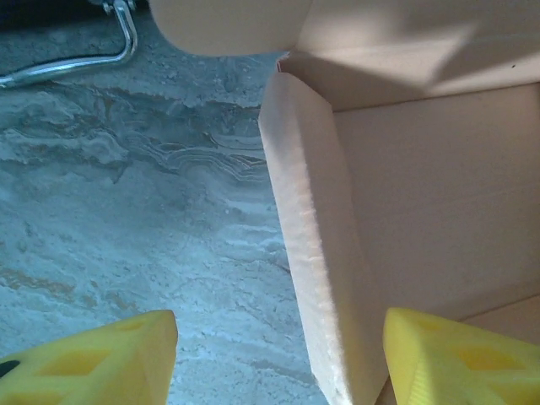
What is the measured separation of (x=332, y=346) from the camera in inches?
3.95

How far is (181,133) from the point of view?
0.735 feet

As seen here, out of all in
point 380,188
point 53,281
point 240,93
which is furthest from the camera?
point 240,93

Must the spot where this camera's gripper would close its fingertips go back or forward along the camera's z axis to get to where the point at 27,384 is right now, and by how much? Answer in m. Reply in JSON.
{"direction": "back", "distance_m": 0.035}

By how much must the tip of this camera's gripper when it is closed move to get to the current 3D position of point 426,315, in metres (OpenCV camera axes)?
(0.037, -0.007, -0.010)

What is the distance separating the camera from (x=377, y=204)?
0.142 metres

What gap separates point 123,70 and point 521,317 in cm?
27.0

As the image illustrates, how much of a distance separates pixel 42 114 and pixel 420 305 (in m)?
0.248

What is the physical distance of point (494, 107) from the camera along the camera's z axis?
0.158m

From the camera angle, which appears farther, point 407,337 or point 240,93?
point 240,93

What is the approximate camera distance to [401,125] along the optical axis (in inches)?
5.84

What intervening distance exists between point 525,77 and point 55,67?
0.883ft

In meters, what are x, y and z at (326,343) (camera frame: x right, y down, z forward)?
(0.016, 0.044, 0.102)

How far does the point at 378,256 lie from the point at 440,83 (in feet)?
0.256

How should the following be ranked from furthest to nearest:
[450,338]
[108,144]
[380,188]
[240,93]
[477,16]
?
[240,93] > [108,144] > [380,188] > [477,16] > [450,338]

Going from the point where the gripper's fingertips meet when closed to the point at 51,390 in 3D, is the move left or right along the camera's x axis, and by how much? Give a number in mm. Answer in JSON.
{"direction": "left", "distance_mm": 41}

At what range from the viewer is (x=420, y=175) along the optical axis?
147mm

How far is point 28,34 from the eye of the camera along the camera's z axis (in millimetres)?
226

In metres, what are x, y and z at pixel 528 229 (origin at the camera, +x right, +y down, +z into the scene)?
(0.120, 0.012, 0.155)

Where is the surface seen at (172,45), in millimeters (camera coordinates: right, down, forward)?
(-74, -115, 241)

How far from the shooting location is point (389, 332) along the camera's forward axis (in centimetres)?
8.9

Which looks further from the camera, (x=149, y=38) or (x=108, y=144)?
(x=149, y=38)

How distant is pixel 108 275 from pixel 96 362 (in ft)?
0.453

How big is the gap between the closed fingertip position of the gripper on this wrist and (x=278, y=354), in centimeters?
11.8

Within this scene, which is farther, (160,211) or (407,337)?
(160,211)

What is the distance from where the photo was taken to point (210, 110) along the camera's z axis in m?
0.231

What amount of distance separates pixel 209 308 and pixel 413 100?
0.158m
